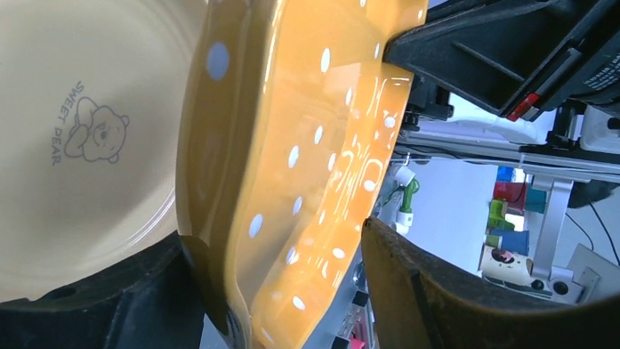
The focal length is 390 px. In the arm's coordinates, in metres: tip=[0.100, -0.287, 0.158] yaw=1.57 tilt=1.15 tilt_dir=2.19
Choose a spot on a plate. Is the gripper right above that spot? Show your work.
Plate: pixel (60, 36)
Where the gripper would land: (77, 171)
Gap right in the image ~ 0.000 m
Gap up in the image ~ 0.070 m
Image right, in the arm's axes = (cos(yaw), sin(yaw)) = (cos(1.57), sin(1.57)) = (0.001, 1.000)
Image up, in the arm's axes = (-sin(yaw), cos(yaw)) = (-1.000, 0.001)
Move = gap right * image right + gap up * image up = 0.000 * (0.001, 1.000) + 0.070 * (-1.000, 0.001) = (-0.070, 0.000) m
Target = tip + move = (0.100, -0.287) + (-0.070, 0.000) = (0.030, -0.287) m
Distance to move = sqrt((-0.070)**2 + 0.000**2) = 0.070 m
Lined up (within 0.02 m)? 0.070 >= 0.02, so no
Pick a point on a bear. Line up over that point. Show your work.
Bear: pixel (100, 127)
Where the gripper would land: (77, 171)
Gap right in the image ~ 0.017 m
Gap up in the image ~ 0.021 m
Image right, in the arm's axes = (cos(yaw), sin(yaw)) = (cos(1.57), sin(1.57)) = (0.001, 1.000)
Image up, in the arm's axes = (-sin(yaw), cos(yaw)) = (-1.000, 0.001)
Move = gap right * image right + gap up * image up = 0.017 * (0.001, 1.000) + 0.021 * (-1.000, 0.001) = (-0.021, 0.017) m
Target = tip + move = (0.100, -0.287) + (-0.021, 0.017) = (0.079, -0.270) m
Distance to move = sqrt((-0.021)**2 + 0.017**2) = 0.027 m
Lined up before moving (within 0.02 m)? 0.027 >= 0.02, so no
